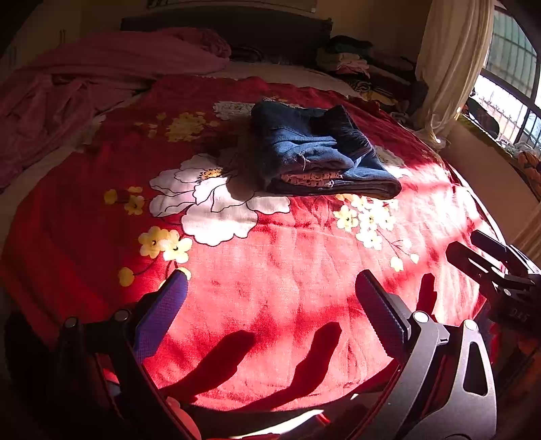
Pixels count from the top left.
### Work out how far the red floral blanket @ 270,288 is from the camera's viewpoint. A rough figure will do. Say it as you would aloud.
one hundred forty-nine millimetres

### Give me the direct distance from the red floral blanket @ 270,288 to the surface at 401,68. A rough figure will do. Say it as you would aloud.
two thousand two hundred thirty-four millimetres

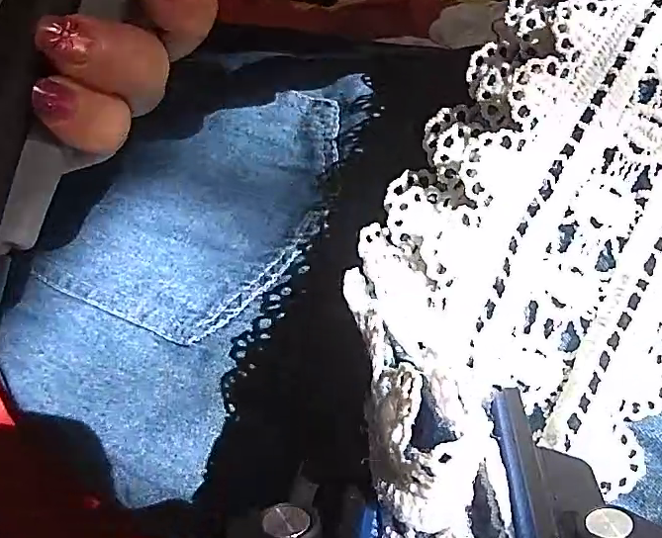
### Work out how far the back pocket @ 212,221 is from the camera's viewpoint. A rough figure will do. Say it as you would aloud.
one hundred ninety-two millimetres

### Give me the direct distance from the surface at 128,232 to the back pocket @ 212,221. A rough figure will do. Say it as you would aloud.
twenty-nine millimetres

